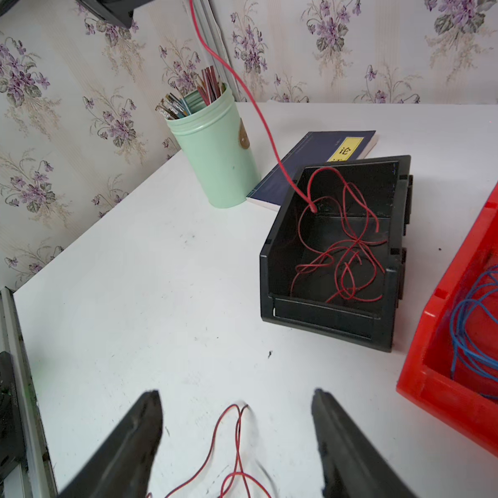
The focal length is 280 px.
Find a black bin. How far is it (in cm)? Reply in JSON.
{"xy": [326, 316], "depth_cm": 25.6}
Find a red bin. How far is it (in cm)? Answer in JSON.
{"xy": [475, 413], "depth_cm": 17.8}
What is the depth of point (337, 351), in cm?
27.2
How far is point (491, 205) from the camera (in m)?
0.22
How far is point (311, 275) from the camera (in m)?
0.33
